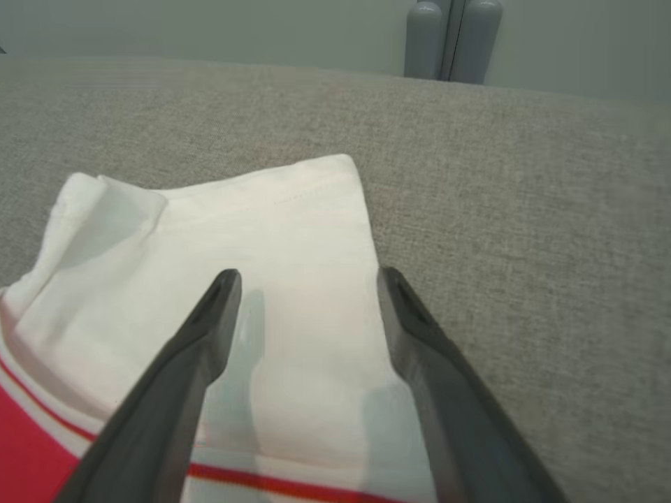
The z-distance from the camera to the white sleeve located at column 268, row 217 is 13.2 centimetres.
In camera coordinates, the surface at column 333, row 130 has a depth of 15.4 centimetres.
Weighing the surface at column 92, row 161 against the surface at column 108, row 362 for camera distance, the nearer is the surface at column 108, row 362.
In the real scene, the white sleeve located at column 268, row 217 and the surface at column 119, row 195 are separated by 5.8 centimetres, point to point.
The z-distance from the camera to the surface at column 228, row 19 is 46.2 centimetres.
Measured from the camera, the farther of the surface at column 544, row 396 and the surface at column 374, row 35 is the surface at column 374, row 35.
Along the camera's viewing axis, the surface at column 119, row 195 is 12.5 centimetres out.
